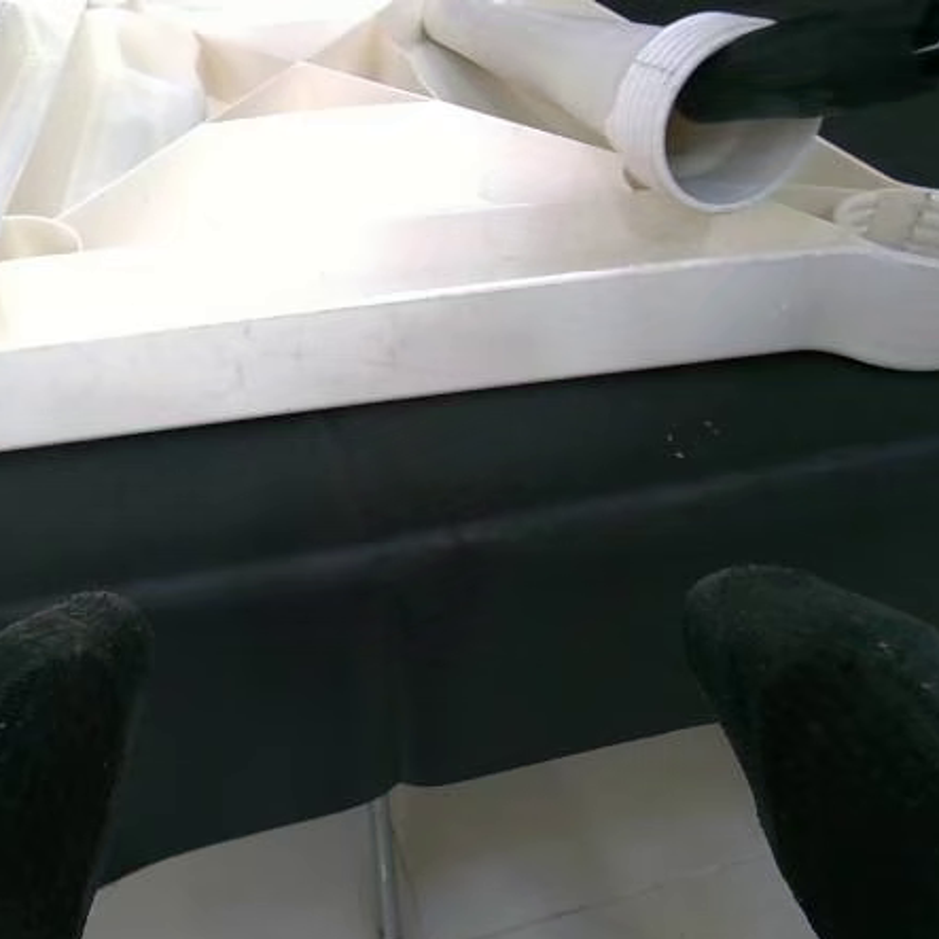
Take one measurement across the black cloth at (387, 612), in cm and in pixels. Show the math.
Actual size ≈ 11.2 cm
Edge pixels: (355, 407), (414, 780)
Size in the image = √((414 - 355)² + (780 - 407)²) = 378 px
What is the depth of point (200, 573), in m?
0.211
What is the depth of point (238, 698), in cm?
22.8
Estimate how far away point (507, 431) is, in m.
0.246
